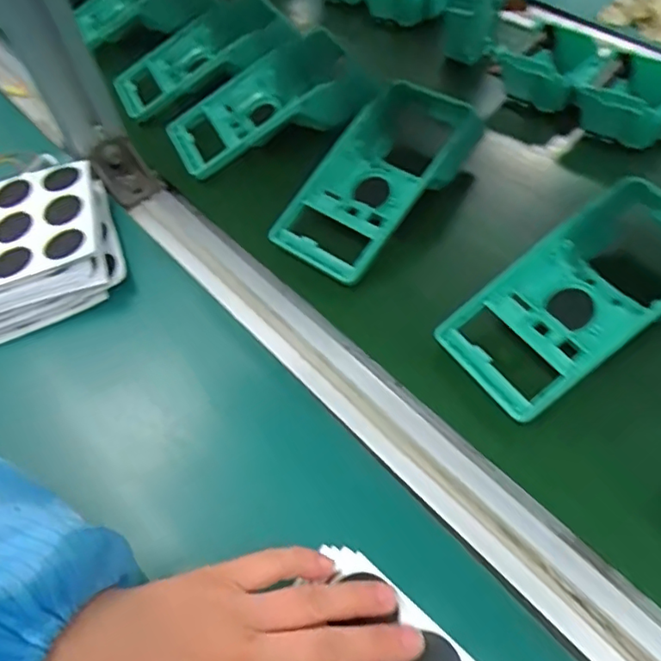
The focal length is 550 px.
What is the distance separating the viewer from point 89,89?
0.644m

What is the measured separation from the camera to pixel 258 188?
20.35 inches

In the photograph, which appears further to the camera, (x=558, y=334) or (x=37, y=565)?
(x=558, y=334)

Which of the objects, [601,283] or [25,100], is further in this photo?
[25,100]

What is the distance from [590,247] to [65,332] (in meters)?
0.369

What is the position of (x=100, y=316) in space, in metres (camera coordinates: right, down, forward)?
(-0.162, -0.010, 0.389)

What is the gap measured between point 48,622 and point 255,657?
0.081 meters

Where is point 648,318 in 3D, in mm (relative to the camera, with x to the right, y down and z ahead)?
(185, -7, 321)

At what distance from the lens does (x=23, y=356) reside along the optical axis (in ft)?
1.257

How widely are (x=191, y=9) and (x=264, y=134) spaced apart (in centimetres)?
19.1

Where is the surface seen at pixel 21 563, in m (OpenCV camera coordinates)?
(-0.117, 0.088, 0.209)

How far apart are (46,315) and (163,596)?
227 mm

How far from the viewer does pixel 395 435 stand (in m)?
0.334

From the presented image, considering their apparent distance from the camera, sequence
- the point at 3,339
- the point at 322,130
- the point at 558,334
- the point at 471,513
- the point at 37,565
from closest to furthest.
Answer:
the point at 37,565 < the point at 471,513 < the point at 558,334 < the point at 3,339 < the point at 322,130

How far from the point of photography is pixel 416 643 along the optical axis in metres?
0.253

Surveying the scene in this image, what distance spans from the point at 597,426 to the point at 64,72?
0.610m

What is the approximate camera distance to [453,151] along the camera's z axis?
16.09 inches

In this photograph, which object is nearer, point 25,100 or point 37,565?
point 37,565

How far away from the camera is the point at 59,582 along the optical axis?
0.212 meters

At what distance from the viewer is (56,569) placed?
8.36 inches

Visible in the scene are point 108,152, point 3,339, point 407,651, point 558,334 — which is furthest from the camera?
point 108,152

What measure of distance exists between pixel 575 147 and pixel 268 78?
0.284 meters

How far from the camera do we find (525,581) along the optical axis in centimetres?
27.5
